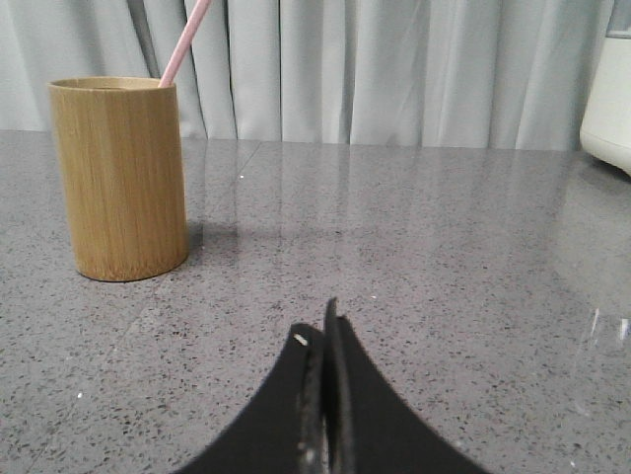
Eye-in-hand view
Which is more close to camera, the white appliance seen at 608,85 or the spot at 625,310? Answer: The spot at 625,310
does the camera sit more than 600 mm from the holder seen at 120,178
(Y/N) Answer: N
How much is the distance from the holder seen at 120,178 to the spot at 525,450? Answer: 270 mm
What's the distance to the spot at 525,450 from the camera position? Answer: 213 mm
